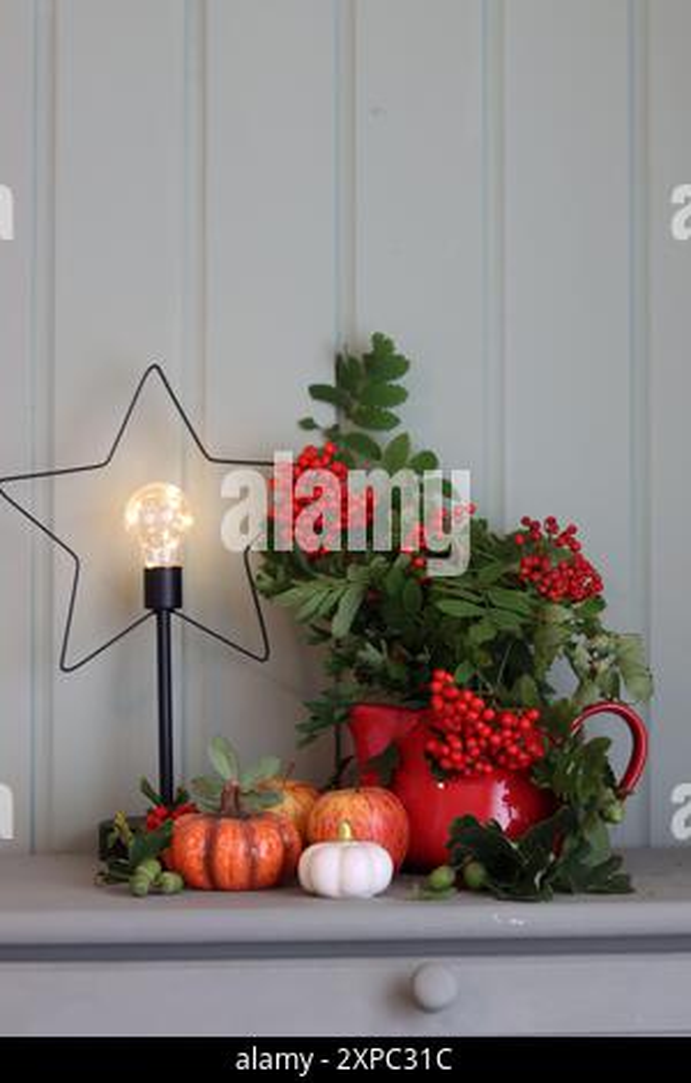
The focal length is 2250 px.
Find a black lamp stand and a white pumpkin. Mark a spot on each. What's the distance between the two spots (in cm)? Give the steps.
Black lamp stand: pixel (162, 609), depth ≈ 171.8 cm
White pumpkin: pixel (344, 867), depth ≈ 154.2 cm
Offset in the image plane ≈ 22.1 cm
Depth offset = 171.8 - 154.2 = 17.6 cm
Straight-line distance = sqrt(offset in the image plane^2 + depth offset^2) = sqrt(22.1^2 + 17.6^2) = 28.3 cm
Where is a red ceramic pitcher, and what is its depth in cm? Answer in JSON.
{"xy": [464, 793], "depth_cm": 162.3}
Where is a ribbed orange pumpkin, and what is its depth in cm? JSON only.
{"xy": [233, 849], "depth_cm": 157.2}
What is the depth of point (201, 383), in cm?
183.2
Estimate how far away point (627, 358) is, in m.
1.849
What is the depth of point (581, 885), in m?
1.566
